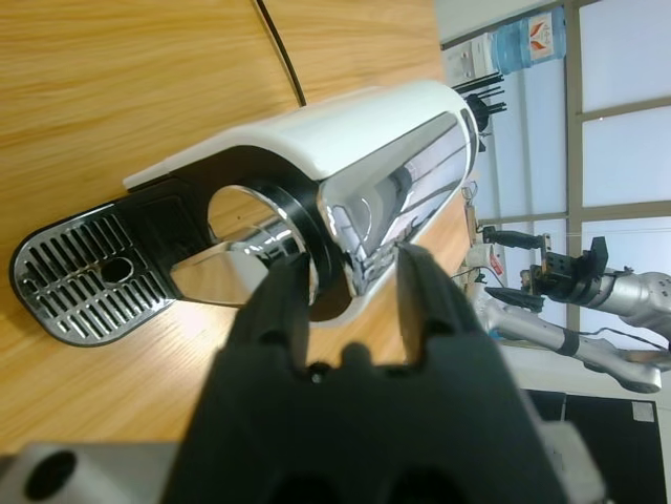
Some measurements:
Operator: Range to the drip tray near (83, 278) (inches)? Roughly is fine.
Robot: 8 in
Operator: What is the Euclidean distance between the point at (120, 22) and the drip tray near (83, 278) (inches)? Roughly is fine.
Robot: 8 in
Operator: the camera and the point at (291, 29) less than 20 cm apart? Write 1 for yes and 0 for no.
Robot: 0
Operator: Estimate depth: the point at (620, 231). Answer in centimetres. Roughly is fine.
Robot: 216 cm
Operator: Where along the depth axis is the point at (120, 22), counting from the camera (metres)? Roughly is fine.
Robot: 0.23 m
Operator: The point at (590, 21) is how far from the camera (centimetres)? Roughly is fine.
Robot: 175 cm
